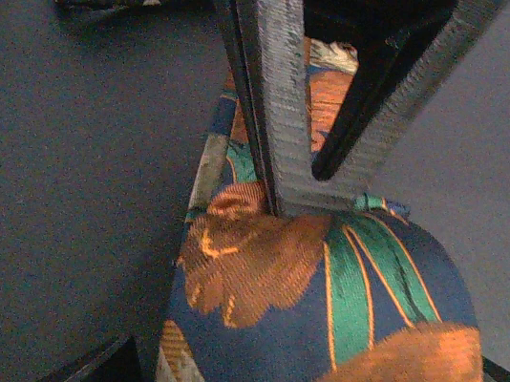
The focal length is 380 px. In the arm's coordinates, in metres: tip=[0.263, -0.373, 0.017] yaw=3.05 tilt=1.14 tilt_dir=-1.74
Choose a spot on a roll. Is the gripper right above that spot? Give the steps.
Roll: pixel (339, 326)
Where the gripper would land: (283, 361)
Offset right in the image ≈ 0.005 m
Offset up in the image ≈ -0.006 m (measured in the arm's xy plane; from this camera angle, the point appears above the landing spot)
Image right, in the arm's axes = (cos(yaw), sin(yaw)) = (cos(3.05), sin(3.05)) = (-0.996, 0.091)
Image up, in the arm's axes = (-sin(yaw), cos(yaw)) = (-0.091, -0.996)
Move = offset right × image right + offset up × image up = 0.005 × (-0.996, 0.091) + (-0.006) × (-0.091, -0.996) = (-0.004, 0.006) m
Target = tip + move = (0.263, -0.373) + (-0.004, 0.006) = (0.259, -0.367) m
Length of the move = √((-0.004)² + 0.006²) = 0.007 m
Lined up (within 0.02 m)? 0.007 < 0.02, so yes
